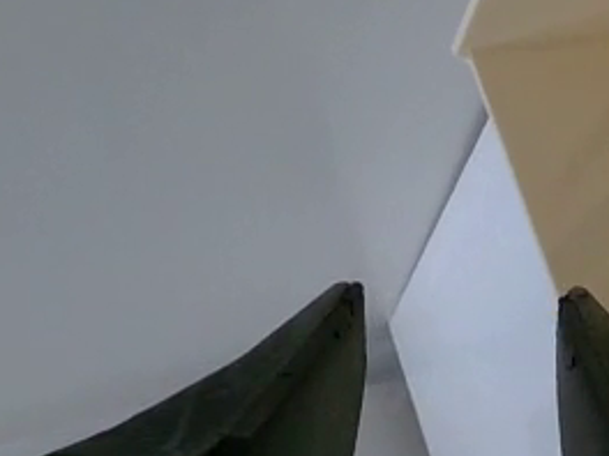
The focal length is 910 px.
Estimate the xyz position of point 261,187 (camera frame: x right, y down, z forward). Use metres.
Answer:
(-0.020, -0.021, 0.470)

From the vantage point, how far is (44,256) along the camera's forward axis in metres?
0.474

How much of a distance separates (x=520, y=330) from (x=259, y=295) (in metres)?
0.190

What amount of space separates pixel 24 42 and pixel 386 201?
248 mm

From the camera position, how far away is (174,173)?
0.435m

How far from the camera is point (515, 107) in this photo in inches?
11.71

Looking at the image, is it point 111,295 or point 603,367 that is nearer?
point 603,367

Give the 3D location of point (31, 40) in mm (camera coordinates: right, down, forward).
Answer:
(-91, -64, 329)

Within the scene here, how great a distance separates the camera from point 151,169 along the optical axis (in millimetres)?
424

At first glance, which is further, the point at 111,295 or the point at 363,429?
the point at 363,429

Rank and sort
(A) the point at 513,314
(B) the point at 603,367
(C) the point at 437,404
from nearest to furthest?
(B) the point at 603,367 < (A) the point at 513,314 < (C) the point at 437,404

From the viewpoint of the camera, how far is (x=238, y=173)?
451mm

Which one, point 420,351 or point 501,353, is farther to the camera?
point 420,351

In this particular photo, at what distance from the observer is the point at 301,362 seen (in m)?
0.112

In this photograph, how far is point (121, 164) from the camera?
1.364 ft

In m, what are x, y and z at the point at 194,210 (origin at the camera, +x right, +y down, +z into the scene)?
(-0.053, -0.009, 0.474)

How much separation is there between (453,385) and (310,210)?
0.178 metres

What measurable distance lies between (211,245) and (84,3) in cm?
21.3

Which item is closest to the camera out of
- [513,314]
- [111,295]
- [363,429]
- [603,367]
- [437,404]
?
[603,367]

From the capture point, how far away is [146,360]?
0.651m

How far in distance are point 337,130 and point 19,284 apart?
0.595ft

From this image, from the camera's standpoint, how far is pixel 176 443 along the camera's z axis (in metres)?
0.089

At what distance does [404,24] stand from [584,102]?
0.334 feet
